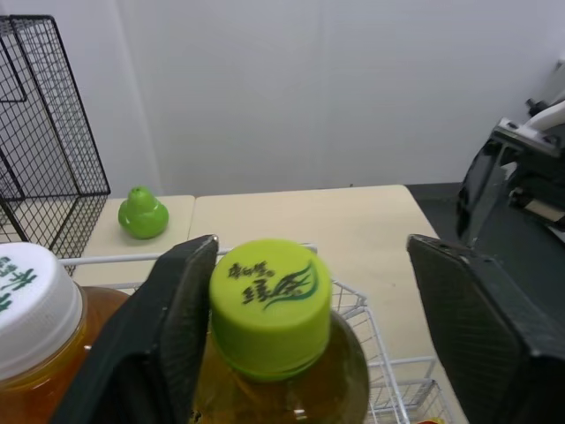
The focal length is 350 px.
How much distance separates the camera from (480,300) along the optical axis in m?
0.065

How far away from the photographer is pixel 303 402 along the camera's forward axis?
8.6 cm

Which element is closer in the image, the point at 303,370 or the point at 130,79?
the point at 303,370

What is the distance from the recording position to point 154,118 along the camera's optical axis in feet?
3.421

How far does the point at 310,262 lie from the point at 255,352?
24 millimetres

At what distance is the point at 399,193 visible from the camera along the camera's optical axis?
1.980ft

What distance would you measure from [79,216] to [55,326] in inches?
21.71

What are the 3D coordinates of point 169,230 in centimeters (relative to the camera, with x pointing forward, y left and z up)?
(52.4, 17.5, -3.0)

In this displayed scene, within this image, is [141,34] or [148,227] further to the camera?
[141,34]

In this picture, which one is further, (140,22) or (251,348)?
(140,22)

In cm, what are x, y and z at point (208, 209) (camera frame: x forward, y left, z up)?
(55.9, 12.3, 0.2)

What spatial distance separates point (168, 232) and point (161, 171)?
2.325ft

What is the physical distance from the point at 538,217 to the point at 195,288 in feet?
0.743

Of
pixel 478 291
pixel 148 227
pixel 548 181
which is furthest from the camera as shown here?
pixel 148 227

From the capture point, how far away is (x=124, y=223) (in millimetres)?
475

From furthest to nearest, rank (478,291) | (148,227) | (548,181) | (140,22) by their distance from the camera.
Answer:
(140,22) → (148,227) → (548,181) → (478,291)

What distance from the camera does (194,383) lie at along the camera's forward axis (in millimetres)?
72

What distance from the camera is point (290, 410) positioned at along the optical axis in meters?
0.085

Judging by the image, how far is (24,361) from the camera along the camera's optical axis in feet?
0.265

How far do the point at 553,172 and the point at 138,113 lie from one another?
3.437 ft

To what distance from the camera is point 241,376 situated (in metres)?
0.085

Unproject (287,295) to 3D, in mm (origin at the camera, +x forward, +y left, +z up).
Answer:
(76, 0, -18)

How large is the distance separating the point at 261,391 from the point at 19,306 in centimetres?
5.9
